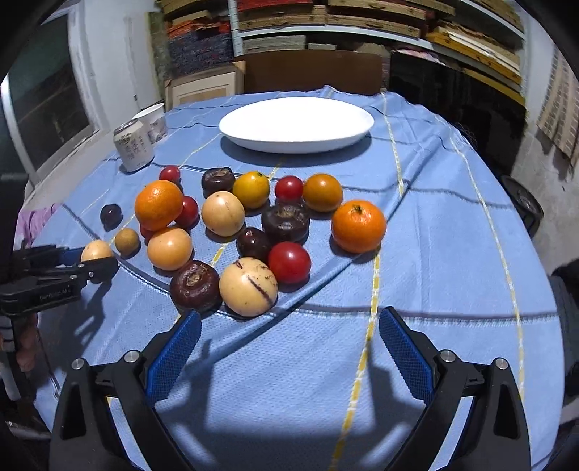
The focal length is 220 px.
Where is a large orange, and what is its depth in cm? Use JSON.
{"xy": [358, 223], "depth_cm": 16.0}
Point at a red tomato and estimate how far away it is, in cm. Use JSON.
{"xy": [288, 260], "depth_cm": 15.3}
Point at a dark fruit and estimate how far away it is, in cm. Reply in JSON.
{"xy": [194, 288], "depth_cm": 14.7}
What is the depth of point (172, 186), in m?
0.17
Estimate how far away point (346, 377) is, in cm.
12.1
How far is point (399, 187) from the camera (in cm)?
21.6
